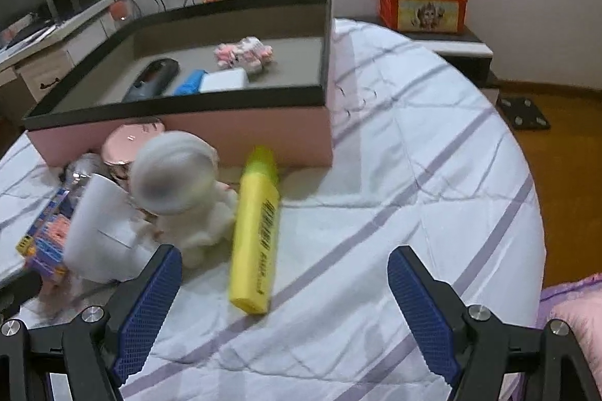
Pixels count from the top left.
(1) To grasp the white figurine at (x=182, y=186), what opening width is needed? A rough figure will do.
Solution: about 6 cm
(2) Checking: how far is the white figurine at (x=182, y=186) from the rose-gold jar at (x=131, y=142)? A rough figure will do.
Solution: about 6 cm
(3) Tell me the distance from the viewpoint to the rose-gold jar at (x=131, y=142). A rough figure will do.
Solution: about 18 cm
